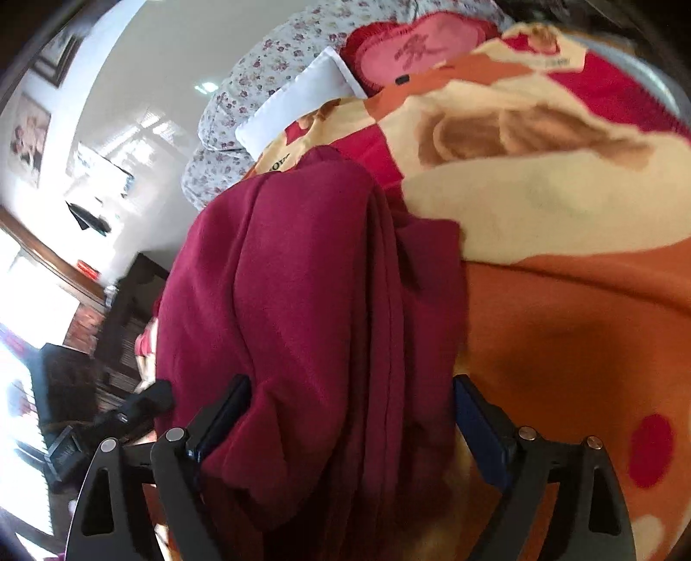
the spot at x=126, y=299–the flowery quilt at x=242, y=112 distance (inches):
56.6
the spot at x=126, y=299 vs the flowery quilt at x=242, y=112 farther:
spot at x=126, y=299
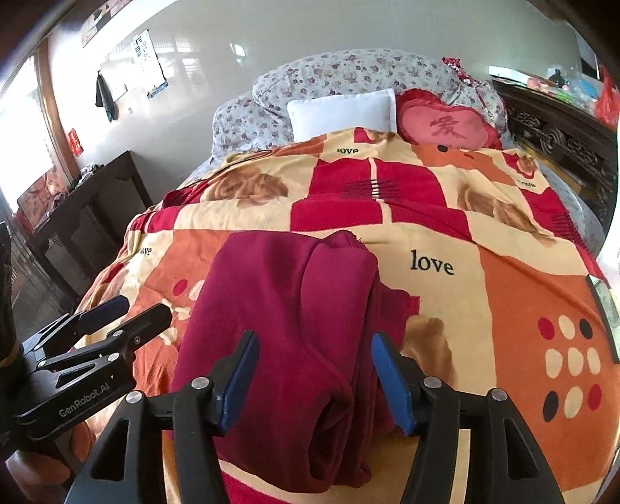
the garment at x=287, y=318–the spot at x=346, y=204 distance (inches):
7.9
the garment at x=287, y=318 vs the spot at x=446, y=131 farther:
spot at x=446, y=131
